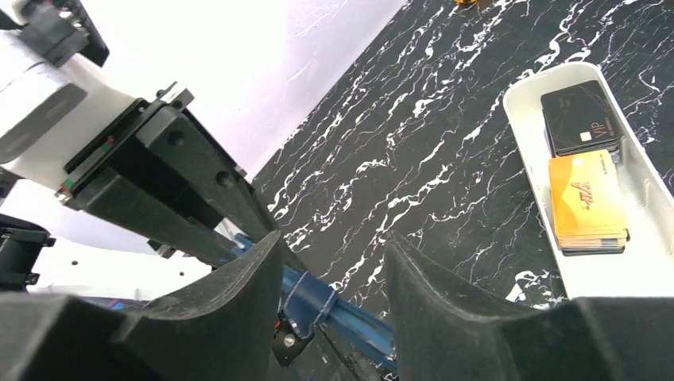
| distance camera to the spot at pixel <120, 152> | 159 mm |
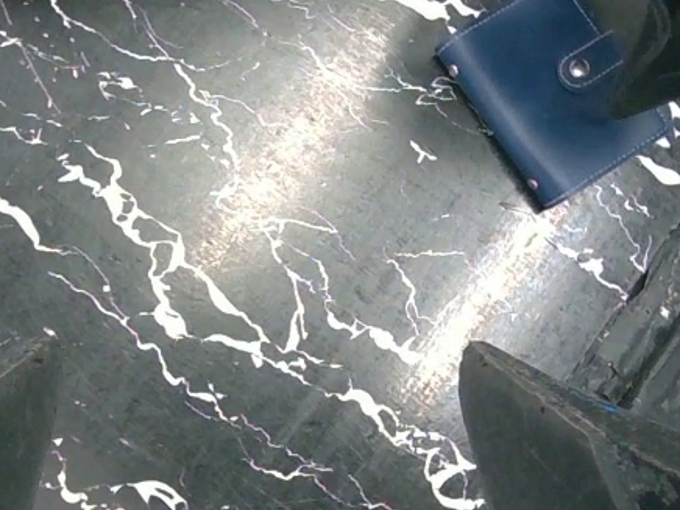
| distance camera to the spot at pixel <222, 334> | 348 mm |
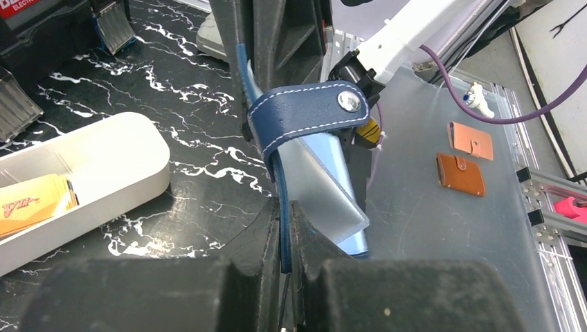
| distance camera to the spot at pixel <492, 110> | 786 mm |
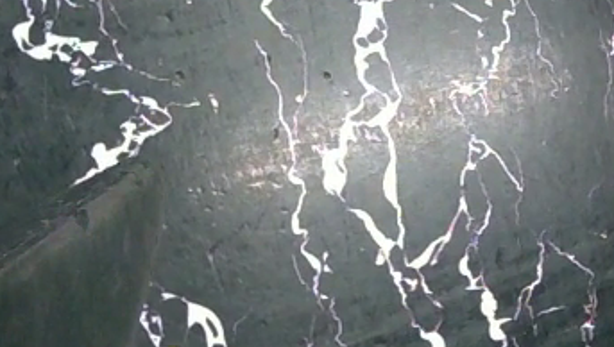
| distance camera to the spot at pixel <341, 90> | 351 mm |
